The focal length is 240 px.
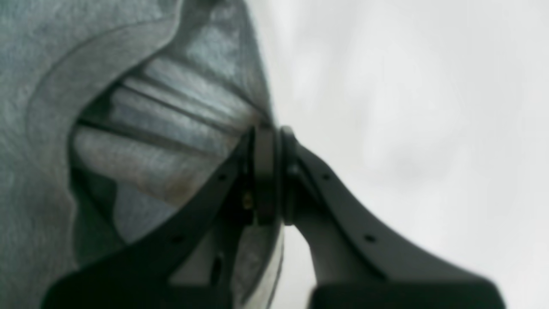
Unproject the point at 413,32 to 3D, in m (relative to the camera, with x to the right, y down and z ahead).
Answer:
(0.093, -0.082, 0.156)

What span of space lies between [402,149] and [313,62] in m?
0.08

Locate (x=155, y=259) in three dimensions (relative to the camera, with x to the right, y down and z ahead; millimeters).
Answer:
(-26, 23, 51)

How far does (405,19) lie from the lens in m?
0.16

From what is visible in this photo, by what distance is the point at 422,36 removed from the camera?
157mm

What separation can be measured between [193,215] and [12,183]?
129 millimetres

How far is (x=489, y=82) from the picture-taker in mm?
157

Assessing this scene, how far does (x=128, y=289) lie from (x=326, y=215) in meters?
0.05

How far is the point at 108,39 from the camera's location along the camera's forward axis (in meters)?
0.12

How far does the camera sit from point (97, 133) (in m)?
0.12

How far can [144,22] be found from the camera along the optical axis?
0.405 feet

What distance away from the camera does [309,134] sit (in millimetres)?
150

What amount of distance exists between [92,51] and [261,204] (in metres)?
0.12

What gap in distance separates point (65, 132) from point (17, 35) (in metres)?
0.06

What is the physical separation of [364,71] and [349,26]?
0.102 feet

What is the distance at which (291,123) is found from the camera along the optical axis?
149 millimetres

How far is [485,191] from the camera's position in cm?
15.4

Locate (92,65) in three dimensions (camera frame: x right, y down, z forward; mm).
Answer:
(-96, -47, 122)
